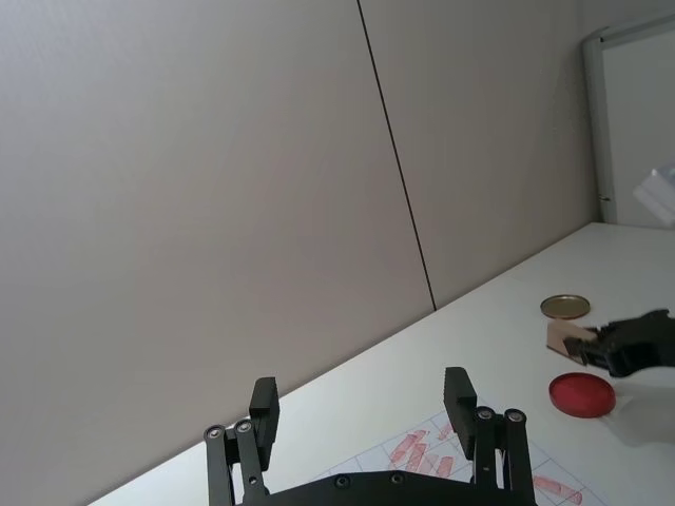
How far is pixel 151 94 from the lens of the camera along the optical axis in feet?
1.55

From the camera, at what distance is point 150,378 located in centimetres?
51.4

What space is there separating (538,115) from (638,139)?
0.18 meters

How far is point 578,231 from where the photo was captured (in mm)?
847

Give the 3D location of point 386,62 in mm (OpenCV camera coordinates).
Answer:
(68, -267, 601)

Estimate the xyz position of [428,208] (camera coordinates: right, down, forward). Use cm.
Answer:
(14.4, -6.2, 67.1)

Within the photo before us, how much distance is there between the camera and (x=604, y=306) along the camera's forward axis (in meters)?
0.59

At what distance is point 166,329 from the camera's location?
20.28 inches

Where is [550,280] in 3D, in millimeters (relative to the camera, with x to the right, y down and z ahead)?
(354, 57, 695)

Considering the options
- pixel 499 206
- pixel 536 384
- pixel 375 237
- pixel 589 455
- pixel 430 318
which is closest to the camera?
pixel 589 455

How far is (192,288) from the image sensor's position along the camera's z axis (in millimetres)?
523

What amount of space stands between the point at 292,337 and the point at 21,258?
33.5 centimetres

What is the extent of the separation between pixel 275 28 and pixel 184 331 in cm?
40.2

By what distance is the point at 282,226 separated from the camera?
56.5cm

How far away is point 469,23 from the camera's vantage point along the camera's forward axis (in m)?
0.66

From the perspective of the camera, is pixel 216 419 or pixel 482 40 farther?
pixel 482 40

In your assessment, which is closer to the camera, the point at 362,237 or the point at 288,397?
the point at 288,397

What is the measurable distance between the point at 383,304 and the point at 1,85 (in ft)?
1.76

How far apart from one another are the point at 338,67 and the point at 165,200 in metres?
0.29

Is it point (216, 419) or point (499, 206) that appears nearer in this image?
point (216, 419)

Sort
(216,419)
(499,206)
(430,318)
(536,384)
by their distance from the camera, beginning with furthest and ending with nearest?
(499,206) → (430,318) → (216,419) → (536,384)

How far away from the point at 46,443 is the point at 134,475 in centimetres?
11.0

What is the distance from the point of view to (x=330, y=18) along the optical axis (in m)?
0.56
